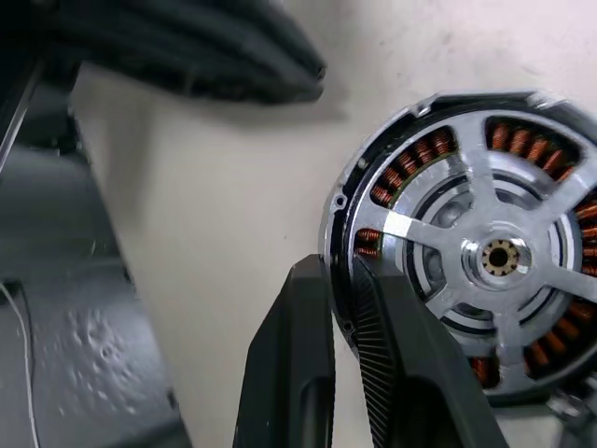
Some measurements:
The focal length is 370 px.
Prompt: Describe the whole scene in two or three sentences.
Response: A round silver motor part with spokes and copper windings sits over a pale surface, with dark gripper fingers at its edge. Another dark, blurry pointed object reaches in from the upper left. A shadowy grey area with a thin cable lies beyond the pale surface on the left.

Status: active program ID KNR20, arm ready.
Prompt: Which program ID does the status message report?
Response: The status message reports program ID KNR20.

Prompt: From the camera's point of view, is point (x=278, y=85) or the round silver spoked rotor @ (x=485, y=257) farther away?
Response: Point (x=278, y=85)

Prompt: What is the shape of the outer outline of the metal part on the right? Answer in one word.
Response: Round

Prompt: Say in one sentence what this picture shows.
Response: A close-up view of dark gripper fingers at the edge of a spoked motor part with copper coils, over a pale surface.

